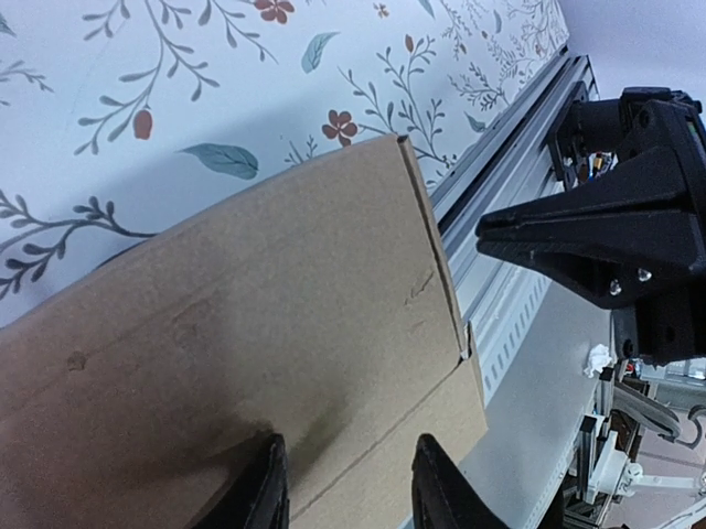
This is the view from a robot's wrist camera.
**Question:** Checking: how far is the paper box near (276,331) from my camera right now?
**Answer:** Roughly 94 millimetres.

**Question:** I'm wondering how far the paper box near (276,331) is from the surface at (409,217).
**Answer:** Roughly 56 millimetres.

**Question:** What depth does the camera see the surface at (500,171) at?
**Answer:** Roughly 258 millimetres.

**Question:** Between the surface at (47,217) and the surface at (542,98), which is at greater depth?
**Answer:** The surface at (542,98).

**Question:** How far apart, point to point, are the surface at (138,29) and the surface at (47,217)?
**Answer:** Roughly 72 millimetres.

